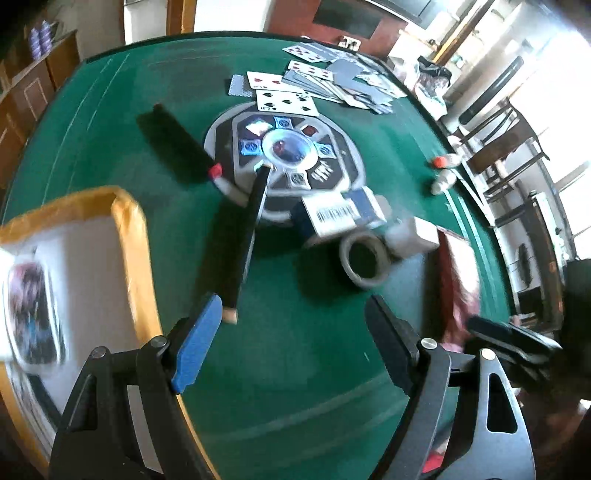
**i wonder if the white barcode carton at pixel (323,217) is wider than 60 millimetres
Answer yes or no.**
No

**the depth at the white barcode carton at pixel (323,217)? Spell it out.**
One hundred eighty millimetres

